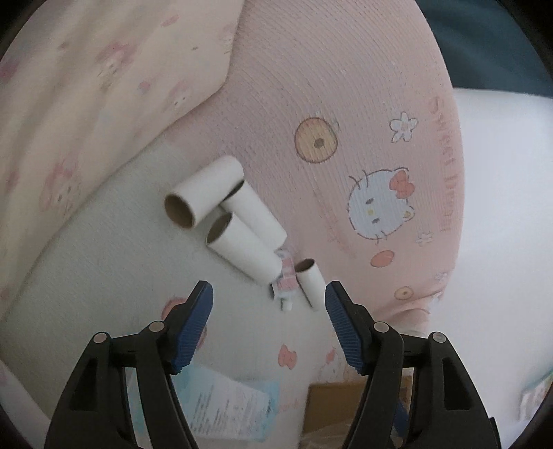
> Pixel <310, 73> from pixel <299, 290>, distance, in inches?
Roughly 13.2 in.
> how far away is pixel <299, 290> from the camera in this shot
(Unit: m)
Pixel <299, 290> sits about 0.358 m away.
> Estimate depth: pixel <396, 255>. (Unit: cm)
Roughly 44.9 cm.
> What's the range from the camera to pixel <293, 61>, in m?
Roughly 0.198 m from the viewpoint.
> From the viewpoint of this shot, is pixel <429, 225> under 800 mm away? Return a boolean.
true
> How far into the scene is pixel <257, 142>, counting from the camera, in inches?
10.1 in.
